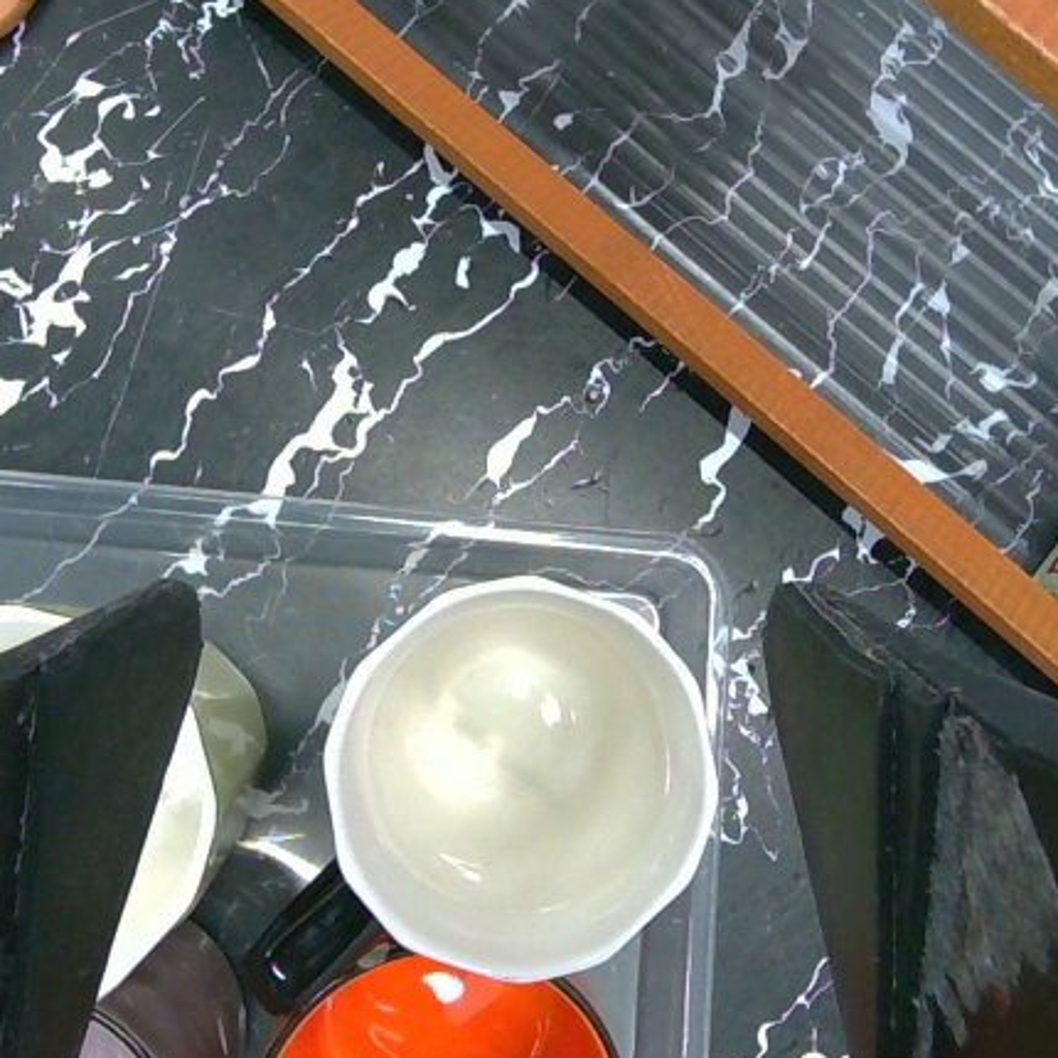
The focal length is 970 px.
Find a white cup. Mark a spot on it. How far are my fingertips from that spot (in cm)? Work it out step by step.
Where the fingertips would meet: pixel (480, 598), depth ≈ 14.9 cm
White cup: pixel (576, 786), depth ≈ 23.2 cm
Forward = object depth − fingertip depth = 23.2 − 14.9 = 8.3 cm
Right of the fingertips ≈ 1.9 cm
Down from the fingertips ≈ 5.4 cm
Total distance = √(forward² + right² + down²) = √(8.3² + 1.9² + 5.4²) = 10.1 cm
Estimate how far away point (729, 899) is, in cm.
31.5
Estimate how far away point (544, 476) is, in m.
0.329
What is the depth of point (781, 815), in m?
0.319
